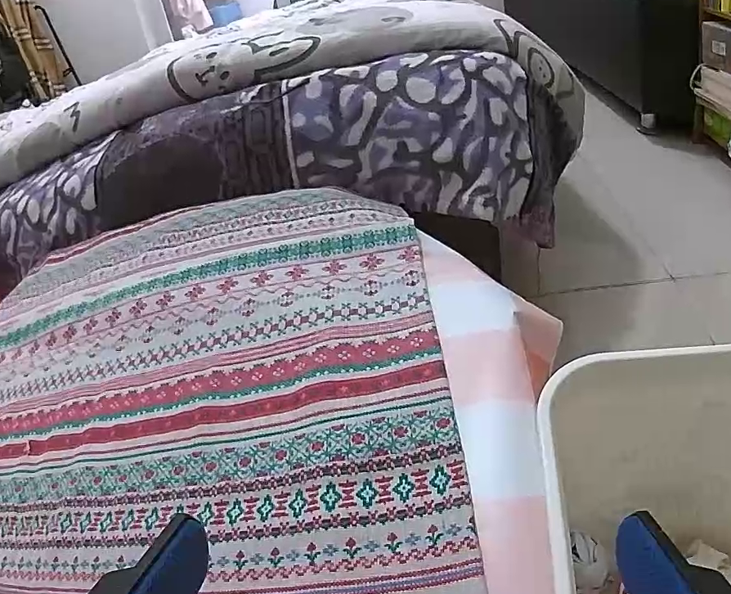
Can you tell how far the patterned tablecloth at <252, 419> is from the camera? About 28.7 centimeters
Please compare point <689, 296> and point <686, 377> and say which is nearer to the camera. Point <686, 377>
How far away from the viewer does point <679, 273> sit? About 68.4 centimeters
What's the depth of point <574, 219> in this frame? About 85.3 centimeters
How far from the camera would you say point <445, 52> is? About 54.9 centimeters
